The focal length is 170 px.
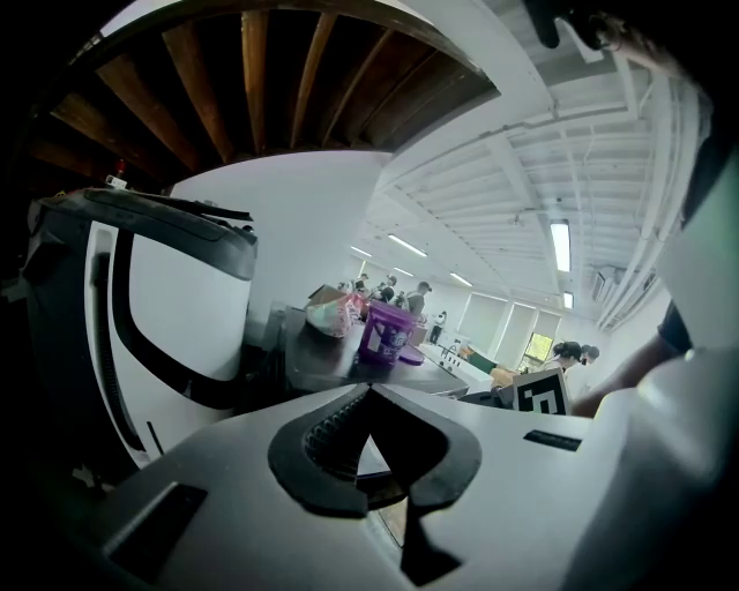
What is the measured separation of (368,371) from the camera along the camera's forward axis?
0.429 m

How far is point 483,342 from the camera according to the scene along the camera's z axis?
5.275m

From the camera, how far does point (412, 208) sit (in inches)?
102.59

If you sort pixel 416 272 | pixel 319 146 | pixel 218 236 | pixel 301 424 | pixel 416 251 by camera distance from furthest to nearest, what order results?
pixel 416 272
pixel 416 251
pixel 319 146
pixel 218 236
pixel 301 424

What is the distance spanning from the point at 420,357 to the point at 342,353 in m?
0.351

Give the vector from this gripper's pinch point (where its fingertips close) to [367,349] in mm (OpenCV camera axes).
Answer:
(-9, 104, 407)

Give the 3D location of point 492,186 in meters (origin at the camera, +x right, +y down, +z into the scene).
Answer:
(1.414, -1.270, 1.541)

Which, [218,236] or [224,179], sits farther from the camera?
[224,179]

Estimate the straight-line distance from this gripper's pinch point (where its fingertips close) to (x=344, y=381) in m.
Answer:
0.269

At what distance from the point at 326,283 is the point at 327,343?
4.132ft

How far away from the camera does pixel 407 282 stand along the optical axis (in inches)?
228.57

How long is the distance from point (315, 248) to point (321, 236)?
13.1cm

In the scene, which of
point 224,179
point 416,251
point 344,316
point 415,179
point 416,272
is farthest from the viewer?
point 416,272

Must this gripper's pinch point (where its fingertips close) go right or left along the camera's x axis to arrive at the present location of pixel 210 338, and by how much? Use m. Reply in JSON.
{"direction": "left", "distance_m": 0.372}

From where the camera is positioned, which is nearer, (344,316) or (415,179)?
(344,316)

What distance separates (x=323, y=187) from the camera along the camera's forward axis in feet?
4.641

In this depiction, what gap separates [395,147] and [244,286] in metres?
1.996

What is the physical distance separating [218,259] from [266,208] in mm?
1283

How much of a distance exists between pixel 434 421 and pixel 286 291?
1.671 meters

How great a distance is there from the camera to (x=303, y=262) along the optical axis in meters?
1.535

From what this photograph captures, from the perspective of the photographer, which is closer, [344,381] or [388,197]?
[344,381]

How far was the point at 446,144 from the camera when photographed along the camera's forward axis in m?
1.102

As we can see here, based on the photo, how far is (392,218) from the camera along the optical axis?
332.2 cm

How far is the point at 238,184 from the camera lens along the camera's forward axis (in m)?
1.079

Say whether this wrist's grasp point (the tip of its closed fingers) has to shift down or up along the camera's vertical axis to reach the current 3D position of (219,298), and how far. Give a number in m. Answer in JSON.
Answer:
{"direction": "up", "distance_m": 0.052}

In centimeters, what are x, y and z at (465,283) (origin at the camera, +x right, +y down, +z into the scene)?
(326.1, -47.5, 538.0)

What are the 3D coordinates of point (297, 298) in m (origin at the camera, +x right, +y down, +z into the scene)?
(-0.676, 0.008, 1.599)
